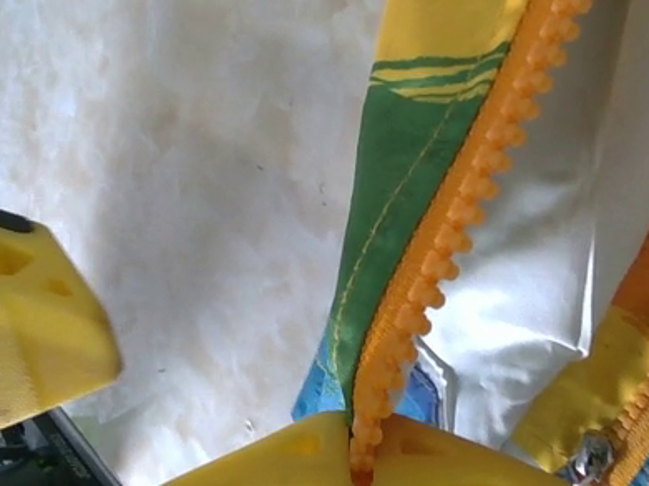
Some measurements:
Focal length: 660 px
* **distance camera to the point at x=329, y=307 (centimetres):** 24.1
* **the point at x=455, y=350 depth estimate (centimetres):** 16.5
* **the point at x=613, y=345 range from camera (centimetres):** 16.7
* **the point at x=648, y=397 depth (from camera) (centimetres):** 15.8
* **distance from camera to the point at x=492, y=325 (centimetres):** 15.3
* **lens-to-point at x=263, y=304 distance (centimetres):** 26.6
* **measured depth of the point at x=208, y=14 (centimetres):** 28.3
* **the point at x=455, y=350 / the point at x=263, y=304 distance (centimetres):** 11.7
